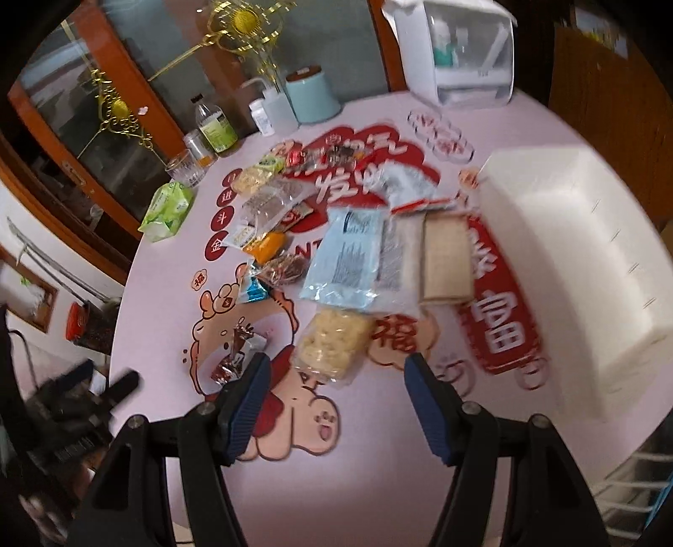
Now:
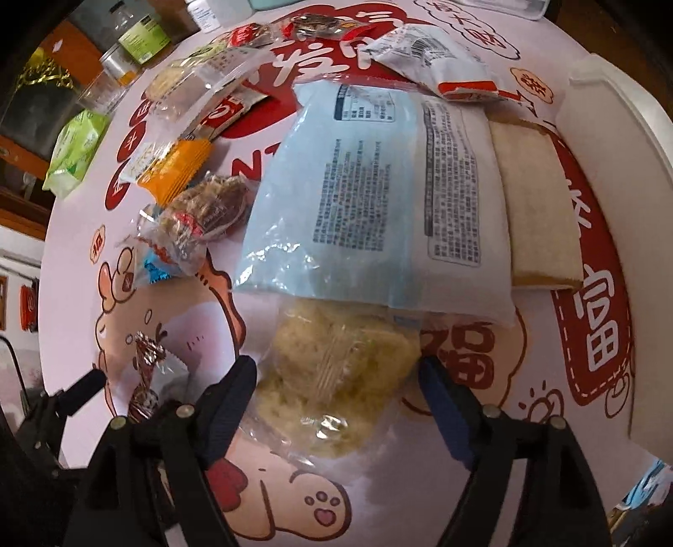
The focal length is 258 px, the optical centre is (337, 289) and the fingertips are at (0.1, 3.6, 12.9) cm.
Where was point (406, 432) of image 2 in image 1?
[371, 373]
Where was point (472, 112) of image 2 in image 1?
[412, 219]
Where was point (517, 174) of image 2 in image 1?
[434, 248]
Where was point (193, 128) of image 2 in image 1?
[276, 226]
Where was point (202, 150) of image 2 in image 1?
[280, 238]
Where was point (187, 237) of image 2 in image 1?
[278, 279]
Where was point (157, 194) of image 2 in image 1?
[258, 258]
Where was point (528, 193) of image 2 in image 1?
[438, 257]
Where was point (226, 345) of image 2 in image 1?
[287, 332]
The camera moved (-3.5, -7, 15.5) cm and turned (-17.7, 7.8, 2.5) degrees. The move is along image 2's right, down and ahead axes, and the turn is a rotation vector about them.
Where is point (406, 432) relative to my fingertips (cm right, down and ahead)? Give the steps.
Match in image 1: (371, 373)
Lens distortion: too large to triangulate
Depth by eye ~ 11.6 cm
Right of the camera ~ 3.6 cm
Down from the camera ~ 7.4 cm
From the fingertips = (right, down, depth) - fingertips = (3.6, 7.4, 11.6) - (0.1, 3.6, 12.9) = (3.5, 3.8, -1.3) cm
Would closing now pinch that exact spot? no
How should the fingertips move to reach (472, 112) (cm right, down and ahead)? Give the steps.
Match in image 1: (412, 219)
Lens distortion: too large to triangulate
Depth by eye ~ 11.3 cm
Right of the camera ~ 8.3 cm
Down from the camera ~ -10.8 cm
From the fingertips = (right, down, depth) - fingertips = (8.3, -10.8, 11.3) - (0.1, 3.6, 12.9) = (8.2, -14.4, -1.6) cm
Would closing now pinch that exact spot? no
